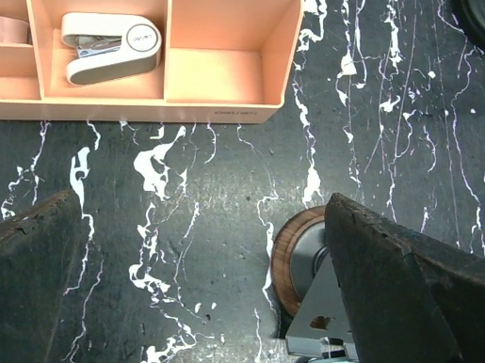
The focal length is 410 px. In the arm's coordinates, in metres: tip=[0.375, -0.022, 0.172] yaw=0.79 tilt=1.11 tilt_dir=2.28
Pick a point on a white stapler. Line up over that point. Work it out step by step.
White stapler: pixel (114, 39)
Where the gripper would land: (170, 223)
Gap right in the picture: about -0.044 m
Gap up in the picture: about 0.117 m
Picture right, in the arm's axes = (cos(yaw), sin(yaw)) = (cos(0.79), sin(0.79)) = (0.704, 0.710)
Picture up, in the arm's axes = (-sin(yaw), cos(yaw)) = (-0.710, 0.704)
Move = gap right * picture right + gap up * picture up = -0.044 * (0.704, 0.710) + 0.117 * (-0.710, 0.704) = (-0.114, 0.051) m
New position = tip + move = (0.375, -0.022) + (-0.114, 0.051) = (0.261, 0.029) m
Distance to move = sqrt((-0.114)^2 + 0.051^2) = 0.125 m
Already lined up (within 0.02 m)? 0.125 >= 0.02, so no
